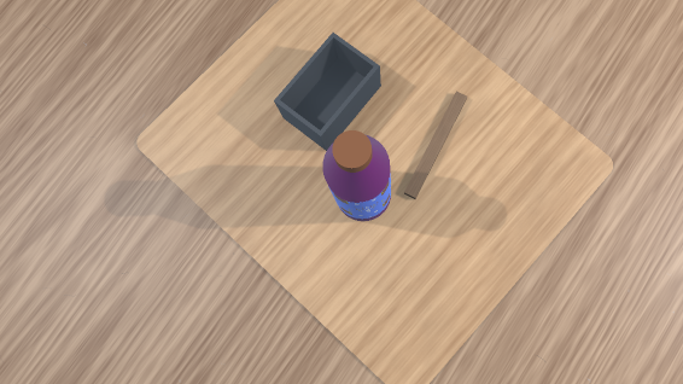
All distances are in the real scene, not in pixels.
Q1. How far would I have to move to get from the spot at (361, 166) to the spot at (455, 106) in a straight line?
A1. 20.0cm

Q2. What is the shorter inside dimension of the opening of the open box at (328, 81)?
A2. 5.1cm

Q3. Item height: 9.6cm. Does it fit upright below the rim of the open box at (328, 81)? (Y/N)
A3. N

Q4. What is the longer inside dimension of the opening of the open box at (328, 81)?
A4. 8.3cm

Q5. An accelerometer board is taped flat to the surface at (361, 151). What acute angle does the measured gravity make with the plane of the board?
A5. 90 deg

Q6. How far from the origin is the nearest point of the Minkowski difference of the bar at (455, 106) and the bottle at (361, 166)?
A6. 1.3cm

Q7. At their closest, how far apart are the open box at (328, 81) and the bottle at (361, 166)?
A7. 3.1cm

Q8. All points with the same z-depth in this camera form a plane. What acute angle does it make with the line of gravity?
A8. 76 deg

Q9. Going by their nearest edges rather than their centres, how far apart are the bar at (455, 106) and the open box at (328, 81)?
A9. 7.5cm

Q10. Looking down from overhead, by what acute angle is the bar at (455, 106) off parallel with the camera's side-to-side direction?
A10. 62 deg

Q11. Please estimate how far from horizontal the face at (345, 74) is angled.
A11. 1 deg

